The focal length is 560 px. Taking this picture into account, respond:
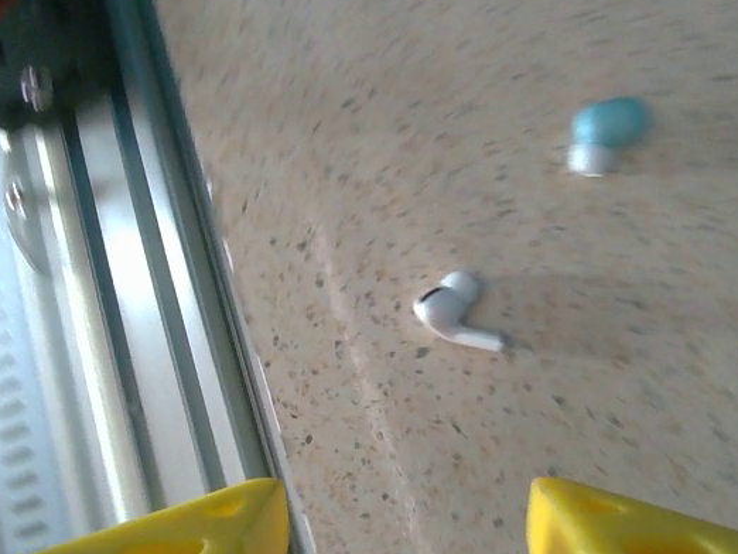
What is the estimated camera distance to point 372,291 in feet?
0.668

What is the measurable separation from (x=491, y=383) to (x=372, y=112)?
4.35 inches

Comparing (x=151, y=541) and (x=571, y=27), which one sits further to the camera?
(x=571, y=27)

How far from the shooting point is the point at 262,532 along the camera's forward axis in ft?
0.257

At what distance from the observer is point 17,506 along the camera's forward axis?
0.249m

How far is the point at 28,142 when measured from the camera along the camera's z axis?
0.896ft

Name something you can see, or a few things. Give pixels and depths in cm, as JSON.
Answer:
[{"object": "blue earbud", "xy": [608, 133], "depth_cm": 17.1}, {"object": "table", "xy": [651, 423], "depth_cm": 16.5}]

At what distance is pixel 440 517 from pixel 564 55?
16.5 centimetres

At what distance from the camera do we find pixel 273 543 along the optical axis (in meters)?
0.084

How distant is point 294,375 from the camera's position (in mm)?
210

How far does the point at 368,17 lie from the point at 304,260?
99mm

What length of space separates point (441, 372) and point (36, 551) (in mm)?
198

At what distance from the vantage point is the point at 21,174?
27.3 centimetres

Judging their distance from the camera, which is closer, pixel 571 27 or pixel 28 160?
pixel 571 27

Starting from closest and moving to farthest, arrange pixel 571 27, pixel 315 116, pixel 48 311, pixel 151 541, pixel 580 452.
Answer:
pixel 151 541 < pixel 580 452 < pixel 571 27 < pixel 315 116 < pixel 48 311

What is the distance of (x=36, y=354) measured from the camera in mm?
257

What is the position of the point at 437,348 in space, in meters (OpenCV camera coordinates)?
(0.024, 0.025, 0.192)

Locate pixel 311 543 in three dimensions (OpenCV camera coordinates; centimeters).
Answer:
(-2.1, 9.7, 19.8)
